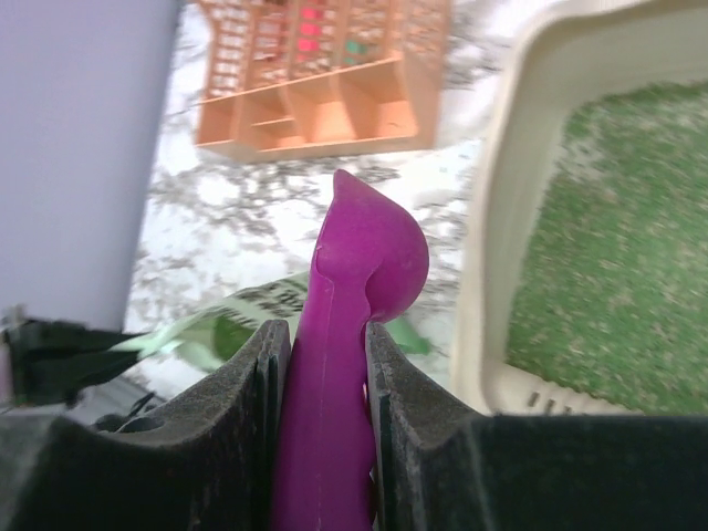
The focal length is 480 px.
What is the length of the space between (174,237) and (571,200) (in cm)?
63.6

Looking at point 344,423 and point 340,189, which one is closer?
point 344,423

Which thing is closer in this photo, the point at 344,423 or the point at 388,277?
the point at 344,423

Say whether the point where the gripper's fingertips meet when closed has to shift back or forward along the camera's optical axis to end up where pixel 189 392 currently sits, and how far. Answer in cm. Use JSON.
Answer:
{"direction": "back", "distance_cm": 6.0}

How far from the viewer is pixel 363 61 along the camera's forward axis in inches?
22.97

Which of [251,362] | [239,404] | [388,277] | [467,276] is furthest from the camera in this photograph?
[467,276]

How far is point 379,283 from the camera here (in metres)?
0.181

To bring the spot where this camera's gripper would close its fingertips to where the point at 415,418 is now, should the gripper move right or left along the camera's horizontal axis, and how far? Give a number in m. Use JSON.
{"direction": "right", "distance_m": 0.017}

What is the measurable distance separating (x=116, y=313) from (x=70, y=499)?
0.999 meters

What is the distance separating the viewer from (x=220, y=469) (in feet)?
0.213

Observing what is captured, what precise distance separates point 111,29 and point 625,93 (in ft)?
2.819

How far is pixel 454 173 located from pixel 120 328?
743mm

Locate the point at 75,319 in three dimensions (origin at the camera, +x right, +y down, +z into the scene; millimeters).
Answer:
(-513, 99, 869)

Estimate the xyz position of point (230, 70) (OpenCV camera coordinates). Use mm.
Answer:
(-185, -292, 714)

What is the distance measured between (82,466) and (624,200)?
458mm

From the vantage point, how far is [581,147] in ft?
1.446

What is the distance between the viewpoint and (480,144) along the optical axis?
1.656 feet

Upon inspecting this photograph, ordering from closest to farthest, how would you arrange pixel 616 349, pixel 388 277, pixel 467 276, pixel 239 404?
pixel 239 404, pixel 388 277, pixel 467 276, pixel 616 349

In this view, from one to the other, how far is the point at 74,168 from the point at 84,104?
11.6 cm

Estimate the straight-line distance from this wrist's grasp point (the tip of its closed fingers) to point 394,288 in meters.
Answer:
0.047

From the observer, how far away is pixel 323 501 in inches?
3.69

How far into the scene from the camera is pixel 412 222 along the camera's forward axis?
0.665 feet

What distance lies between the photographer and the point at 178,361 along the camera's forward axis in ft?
2.535

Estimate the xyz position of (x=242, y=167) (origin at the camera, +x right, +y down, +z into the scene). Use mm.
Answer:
(-171, -150, 734)

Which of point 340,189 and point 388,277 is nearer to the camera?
point 388,277

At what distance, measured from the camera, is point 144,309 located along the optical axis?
85.1cm

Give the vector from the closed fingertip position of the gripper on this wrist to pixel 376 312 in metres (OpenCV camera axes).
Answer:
(0.016, -0.002, 0.031)
